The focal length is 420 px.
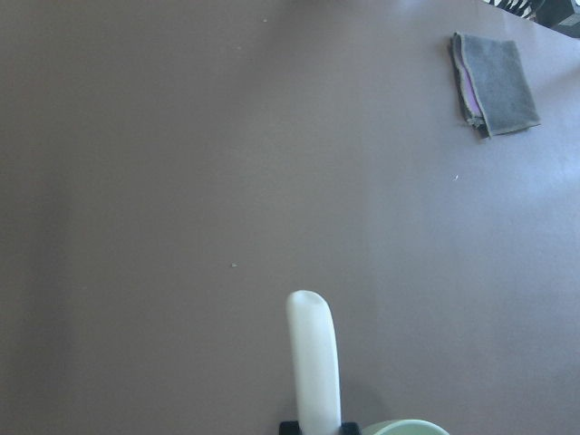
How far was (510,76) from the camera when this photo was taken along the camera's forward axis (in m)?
0.55

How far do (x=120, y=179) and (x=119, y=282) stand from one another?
0.07 m

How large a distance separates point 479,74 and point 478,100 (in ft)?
0.12

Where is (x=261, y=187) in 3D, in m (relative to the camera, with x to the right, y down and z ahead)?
(-0.025, -0.028, 0.360)

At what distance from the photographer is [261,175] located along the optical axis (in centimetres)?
36.2

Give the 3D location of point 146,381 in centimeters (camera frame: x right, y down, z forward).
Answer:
(-9.8, 10.9, 28.6)

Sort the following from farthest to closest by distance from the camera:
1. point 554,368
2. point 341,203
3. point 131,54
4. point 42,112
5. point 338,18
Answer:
point 554,368 → point 338,18 → point 341,203 → point 131,54 → point 42,112

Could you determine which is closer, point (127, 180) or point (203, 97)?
point (127, 180)

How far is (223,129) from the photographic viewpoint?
356 millimetres

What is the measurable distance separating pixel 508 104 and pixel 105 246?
1.639ft

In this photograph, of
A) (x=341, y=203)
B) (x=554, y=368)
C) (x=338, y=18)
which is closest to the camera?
(x=341, y=203)

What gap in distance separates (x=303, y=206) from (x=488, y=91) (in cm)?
31.4

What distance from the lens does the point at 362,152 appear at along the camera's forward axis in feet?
1.38

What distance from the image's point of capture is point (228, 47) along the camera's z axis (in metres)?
0.38

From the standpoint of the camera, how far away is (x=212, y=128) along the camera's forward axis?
0.35 m

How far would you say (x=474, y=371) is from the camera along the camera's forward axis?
1.383 feet

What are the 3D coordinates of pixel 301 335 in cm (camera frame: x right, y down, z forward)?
(0.4, 4.2, 15.2)

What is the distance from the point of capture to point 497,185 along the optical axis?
19.80 inches

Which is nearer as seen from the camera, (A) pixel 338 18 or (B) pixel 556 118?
(A) pixel 338 18

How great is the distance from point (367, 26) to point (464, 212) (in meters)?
0.23

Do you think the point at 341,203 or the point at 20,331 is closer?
the point at 20,331

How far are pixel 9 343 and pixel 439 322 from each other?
0.36 metres

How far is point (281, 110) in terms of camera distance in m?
0.39
